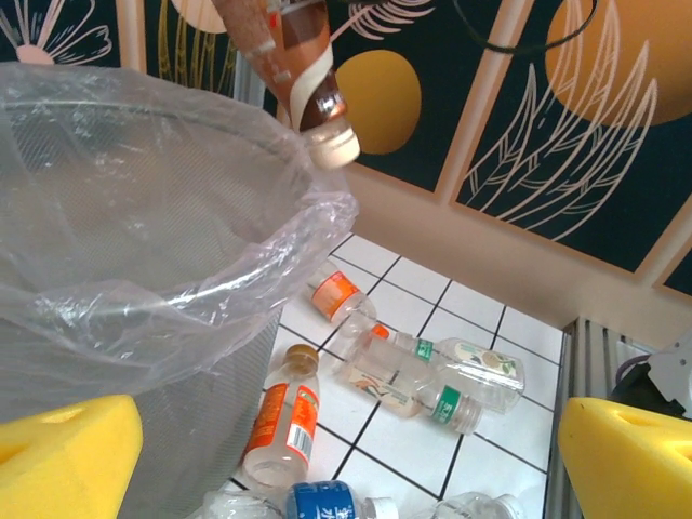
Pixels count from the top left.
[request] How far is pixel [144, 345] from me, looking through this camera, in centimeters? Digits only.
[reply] 18.4
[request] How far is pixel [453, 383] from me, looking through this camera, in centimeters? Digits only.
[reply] 52.6
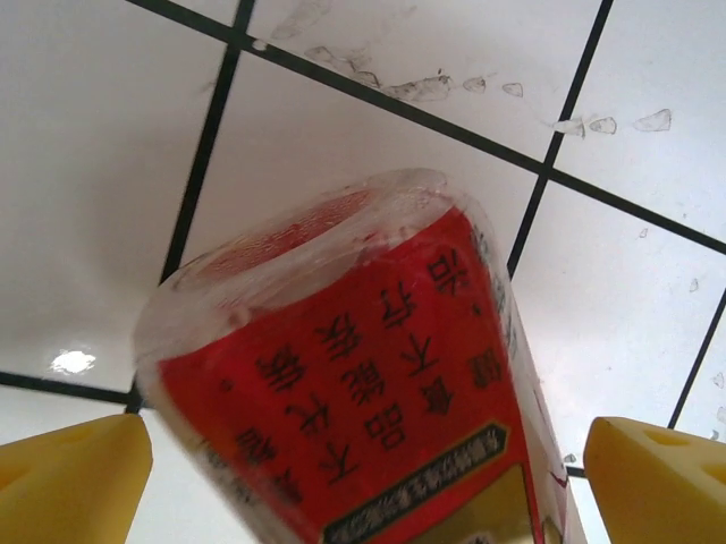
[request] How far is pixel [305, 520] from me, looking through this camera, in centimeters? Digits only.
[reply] 6.9
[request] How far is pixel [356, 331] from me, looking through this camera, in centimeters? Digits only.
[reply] 6.4
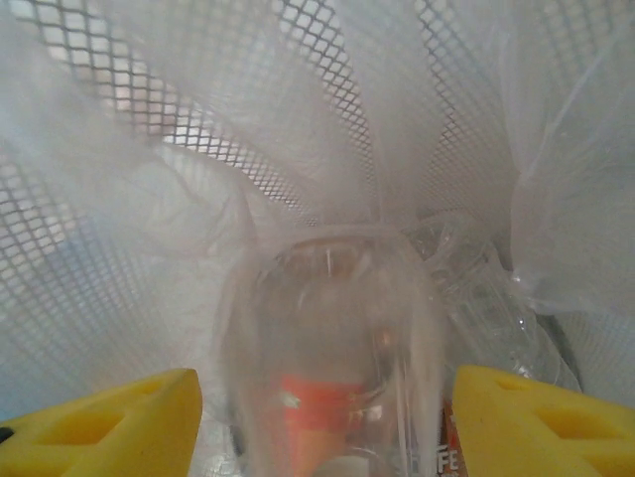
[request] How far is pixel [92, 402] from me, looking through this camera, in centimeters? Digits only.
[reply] 7.2
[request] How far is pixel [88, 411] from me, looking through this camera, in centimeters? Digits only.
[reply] 7.0
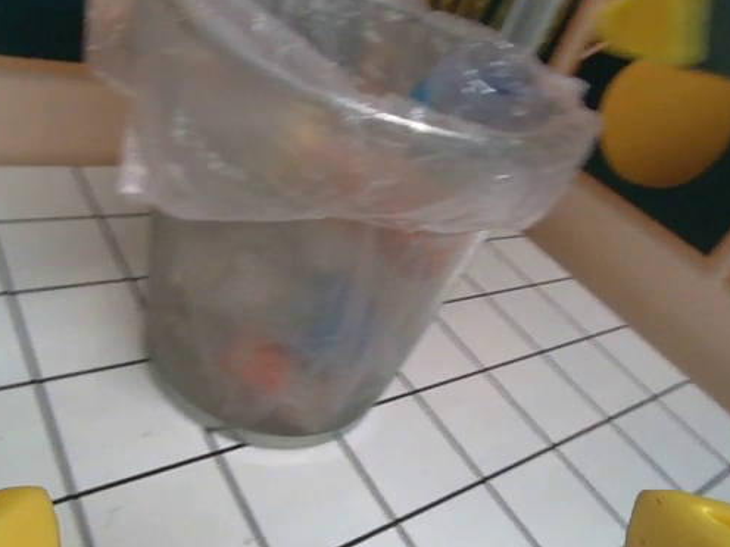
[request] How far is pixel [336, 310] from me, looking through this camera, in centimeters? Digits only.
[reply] 34.9
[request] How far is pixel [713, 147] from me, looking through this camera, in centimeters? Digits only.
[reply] 75.5
